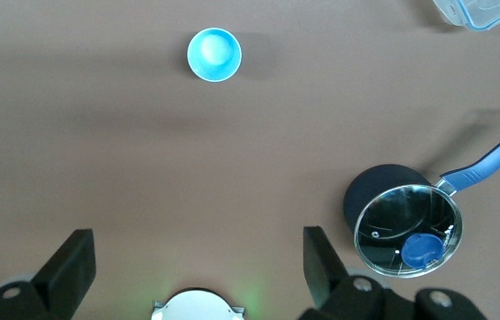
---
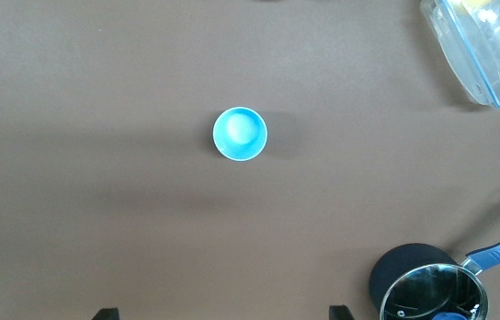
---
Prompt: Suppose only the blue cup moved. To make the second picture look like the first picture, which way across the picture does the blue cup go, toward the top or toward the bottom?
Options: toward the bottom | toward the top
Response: toward the top

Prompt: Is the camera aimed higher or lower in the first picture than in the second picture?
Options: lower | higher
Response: lower

